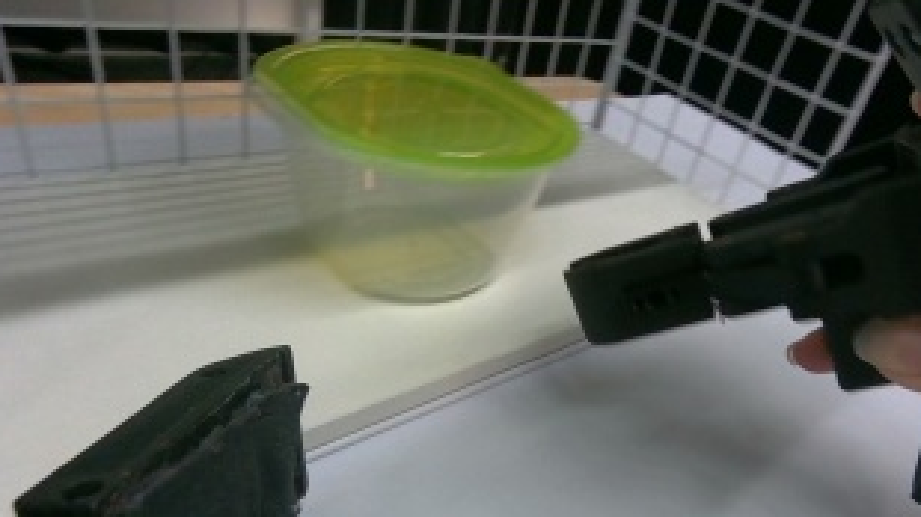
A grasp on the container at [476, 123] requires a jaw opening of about 98 mm.
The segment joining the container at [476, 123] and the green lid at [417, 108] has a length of 23 mm.
